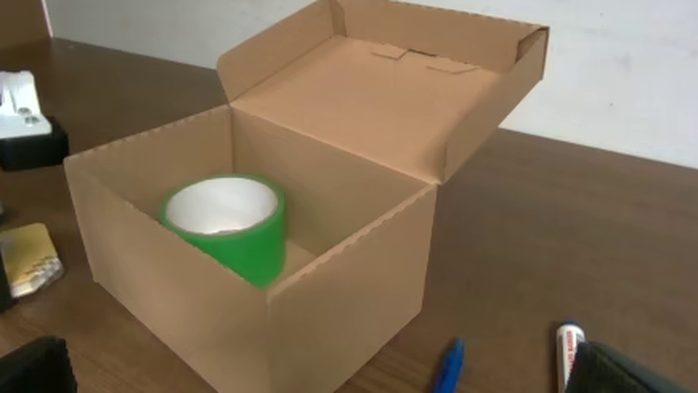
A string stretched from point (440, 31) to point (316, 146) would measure 14.2 centimetres.
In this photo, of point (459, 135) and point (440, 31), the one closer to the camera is point (459, 135).
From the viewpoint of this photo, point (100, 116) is 63.4 centimetres away.
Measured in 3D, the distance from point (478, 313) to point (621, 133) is 32.3 centimetres.
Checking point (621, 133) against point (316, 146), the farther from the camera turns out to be point (621, 133).
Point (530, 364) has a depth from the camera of 32.4 centimetres.
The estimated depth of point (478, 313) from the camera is 36.0 centimetres.
